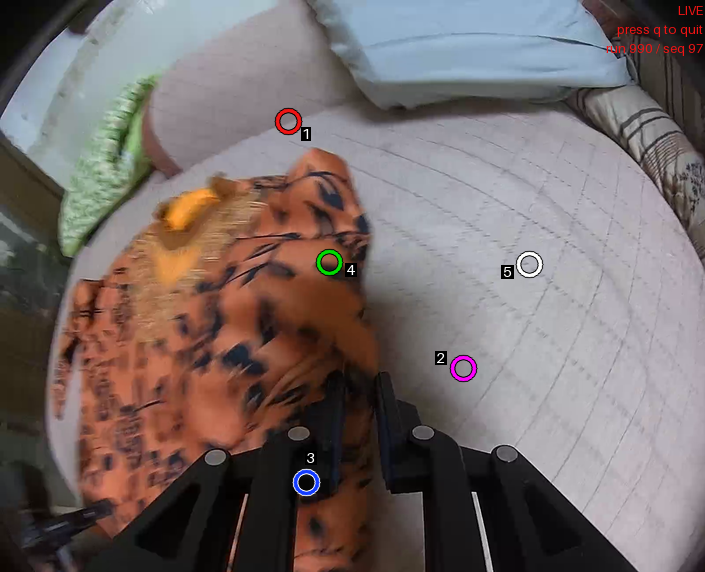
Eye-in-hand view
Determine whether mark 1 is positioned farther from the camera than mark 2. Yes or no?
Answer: yes
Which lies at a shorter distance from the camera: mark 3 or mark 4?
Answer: mark 3
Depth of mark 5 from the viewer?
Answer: 147 mm
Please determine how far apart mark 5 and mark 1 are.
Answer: 390 mm
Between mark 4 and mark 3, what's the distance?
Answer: 98 mm
